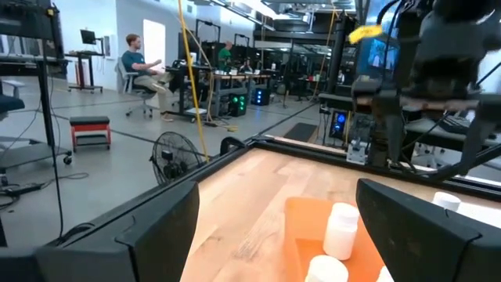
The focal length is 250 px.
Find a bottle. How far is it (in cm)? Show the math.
Pixel: (341, 229)
Edge pixels: (327, 228), (355, 235)
Size in the image = sqrt((355 - 327)^2 + (235 - 228)^2) = 29 px
Physical size: about 3.9 cm
Distance from the camera = focal length * physical size / size in the image = 250 * 3.9 / 29 = 33.6 cm
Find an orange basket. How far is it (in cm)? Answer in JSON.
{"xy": [307, 210], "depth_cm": 38.4}
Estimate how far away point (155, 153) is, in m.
1.95
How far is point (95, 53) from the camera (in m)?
4.89
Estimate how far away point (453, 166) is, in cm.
61.9
